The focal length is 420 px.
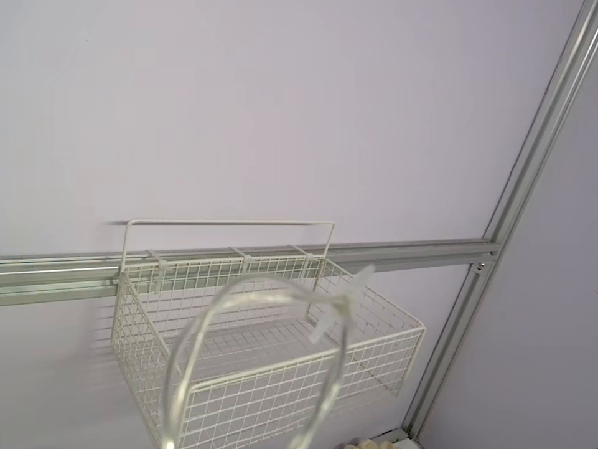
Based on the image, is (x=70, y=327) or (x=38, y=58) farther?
(x=70, y=327)

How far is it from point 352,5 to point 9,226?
0.385 meters

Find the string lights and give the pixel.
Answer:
(335, 307)

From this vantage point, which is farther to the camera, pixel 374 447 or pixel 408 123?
pixel 374 447

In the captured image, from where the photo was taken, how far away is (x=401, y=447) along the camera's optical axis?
2.829 ft

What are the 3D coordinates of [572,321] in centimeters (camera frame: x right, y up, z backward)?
(42.1, -14.8, -77.4)

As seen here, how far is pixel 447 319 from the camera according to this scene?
0.885 m

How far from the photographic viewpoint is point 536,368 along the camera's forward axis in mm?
808

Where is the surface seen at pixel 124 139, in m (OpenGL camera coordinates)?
(-0.152, 0.070, -0.347)

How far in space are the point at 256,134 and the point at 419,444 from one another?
2.664 ft

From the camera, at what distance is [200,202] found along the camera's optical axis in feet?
1.379

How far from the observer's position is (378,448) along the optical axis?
82.5cm

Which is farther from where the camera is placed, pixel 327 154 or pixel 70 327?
pixel 327 154

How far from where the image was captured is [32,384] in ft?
1.201

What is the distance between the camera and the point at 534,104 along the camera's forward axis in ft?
2.537

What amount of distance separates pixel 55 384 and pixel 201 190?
0.243m

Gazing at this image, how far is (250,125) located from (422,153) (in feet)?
0.956

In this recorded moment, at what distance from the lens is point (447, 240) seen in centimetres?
76.4
